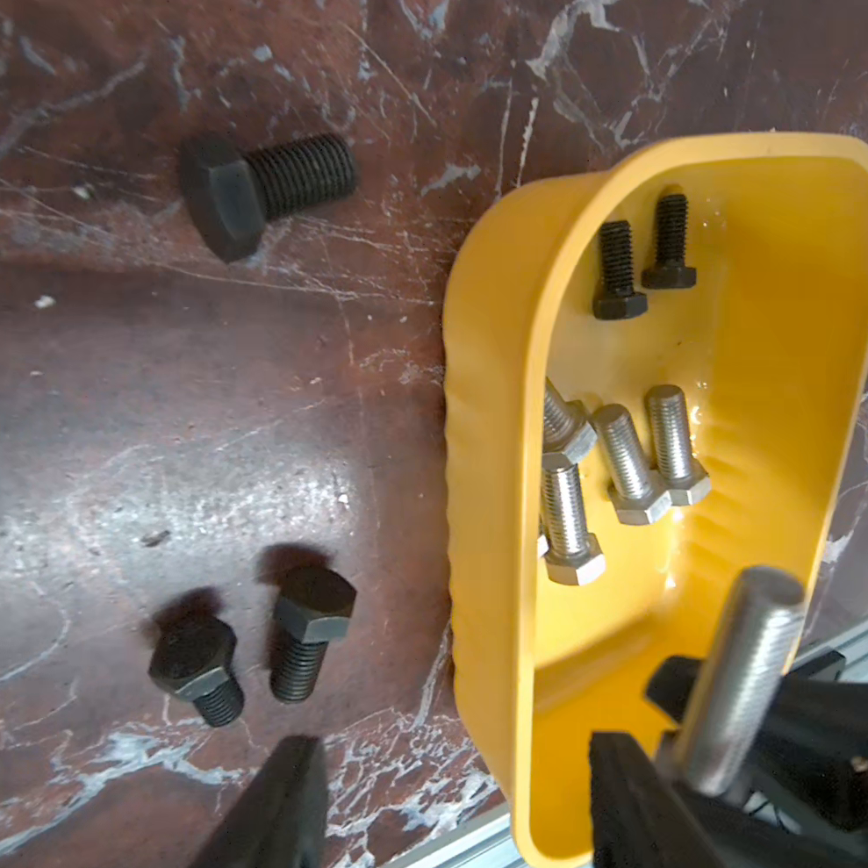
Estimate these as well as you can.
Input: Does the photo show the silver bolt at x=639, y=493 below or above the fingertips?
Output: Above.
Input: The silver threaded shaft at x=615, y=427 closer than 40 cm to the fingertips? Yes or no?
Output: Yes.
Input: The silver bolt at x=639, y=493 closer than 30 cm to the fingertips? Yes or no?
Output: Yes.
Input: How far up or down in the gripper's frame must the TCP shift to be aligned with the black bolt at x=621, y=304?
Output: 3.0 cm up.
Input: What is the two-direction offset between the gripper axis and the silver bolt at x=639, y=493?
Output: 7.7 cm right, 4.7 cm down.
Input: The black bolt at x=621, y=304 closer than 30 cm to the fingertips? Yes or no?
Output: Yes.
